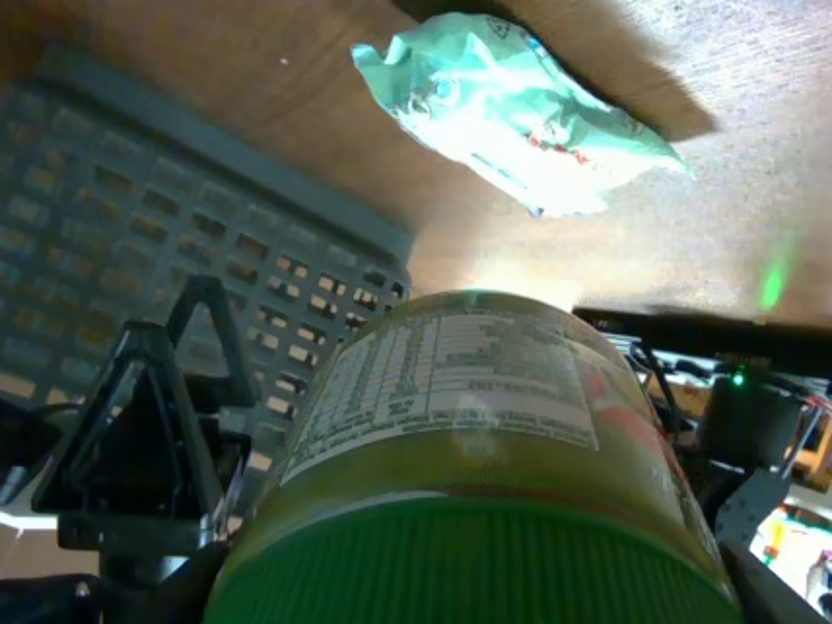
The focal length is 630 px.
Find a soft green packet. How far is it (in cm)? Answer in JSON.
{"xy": [469, 80], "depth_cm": 21.8}
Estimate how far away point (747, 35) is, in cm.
19.0
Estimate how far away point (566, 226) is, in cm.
41.7
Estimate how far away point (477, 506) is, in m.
0.066
